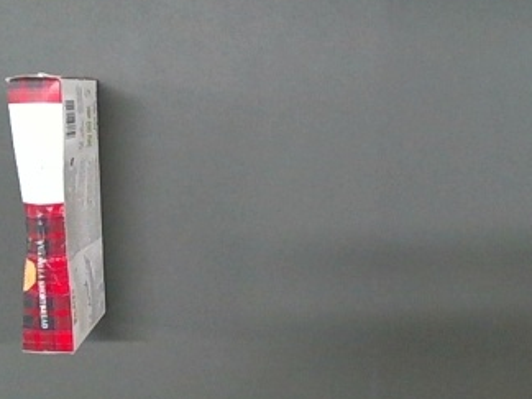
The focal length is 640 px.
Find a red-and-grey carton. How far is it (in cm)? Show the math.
Location: (56, 214)
Edge pixels: (51, 77), (62, 352)
Size in the image = √((62 − 51)² + (352 − 77)²) = 275 px
Actual size ≈ 20.3 cm
Distance = focal length × actual size / size in the image = 640 × 20.3 / 275 = 47.2 cm
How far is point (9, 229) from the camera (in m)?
0.548
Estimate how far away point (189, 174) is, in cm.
54.3
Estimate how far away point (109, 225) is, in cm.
55.2
